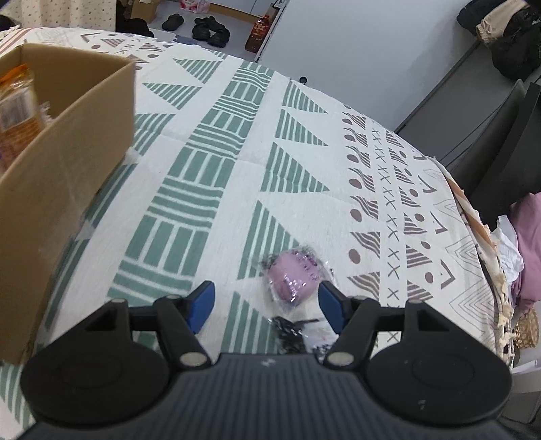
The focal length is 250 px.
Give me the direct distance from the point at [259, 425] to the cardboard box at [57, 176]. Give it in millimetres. 134 millimetres
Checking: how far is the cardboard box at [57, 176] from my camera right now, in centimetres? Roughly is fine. 9 centimetres
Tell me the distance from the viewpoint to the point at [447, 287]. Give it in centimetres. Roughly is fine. 26 centimetres
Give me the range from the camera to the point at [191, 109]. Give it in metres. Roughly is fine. 0.26 metres
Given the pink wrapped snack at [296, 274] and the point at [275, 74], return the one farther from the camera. The point at [275, 74]
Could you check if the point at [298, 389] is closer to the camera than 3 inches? Yep
